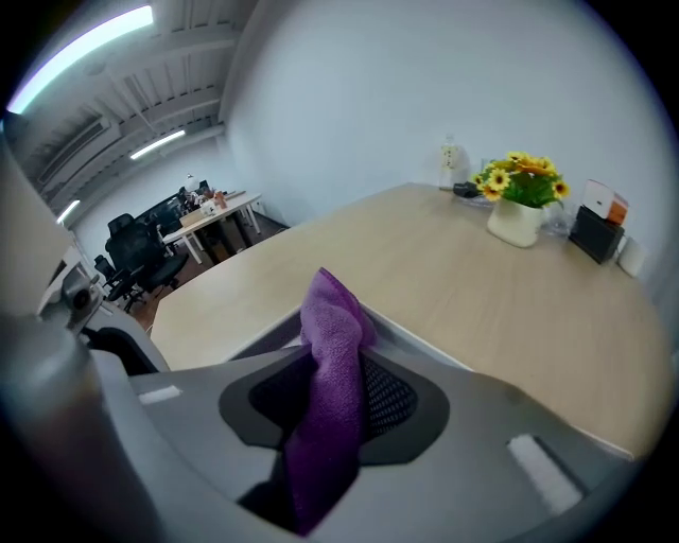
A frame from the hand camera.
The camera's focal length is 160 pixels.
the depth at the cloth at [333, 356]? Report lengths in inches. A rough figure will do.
3 in
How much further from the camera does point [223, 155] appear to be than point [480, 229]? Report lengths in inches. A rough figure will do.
109 in
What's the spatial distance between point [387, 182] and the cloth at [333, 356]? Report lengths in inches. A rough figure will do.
36 in
